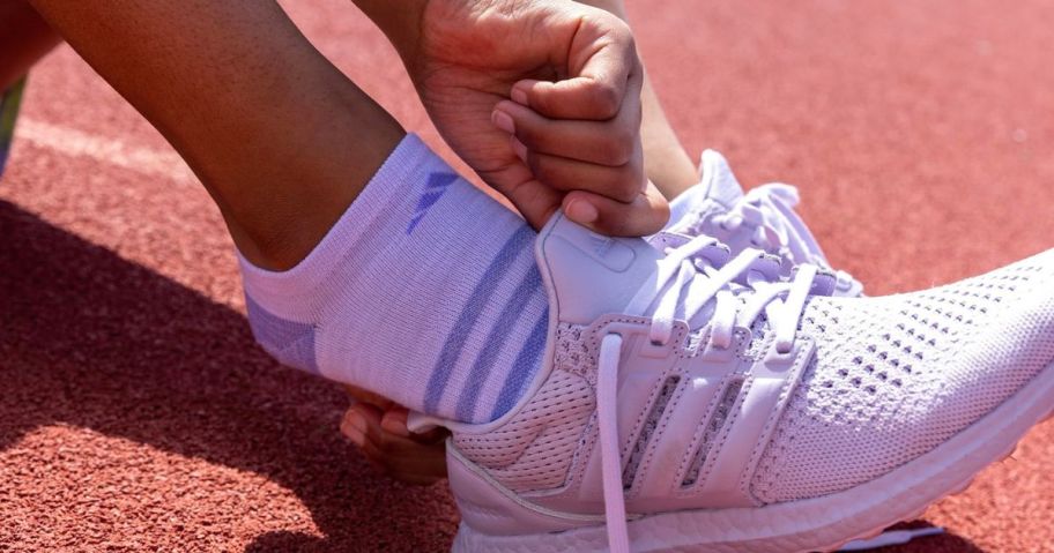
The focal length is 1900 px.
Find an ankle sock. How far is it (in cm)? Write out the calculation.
Pixel: (413, 294)
Endpoints: (244, 283), (547, 304)
Apparent size = sqrt((547 - 244)^2 + (304 - 283)^2) = 304 px
Real size ≈ 11.8 cm
Depth = focal length * real size / apparent size = 1900 * 11.8 / 304 = 73.8 cm
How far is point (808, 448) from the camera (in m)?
0.730
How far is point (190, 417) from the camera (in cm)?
83.4
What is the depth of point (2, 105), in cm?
98.7
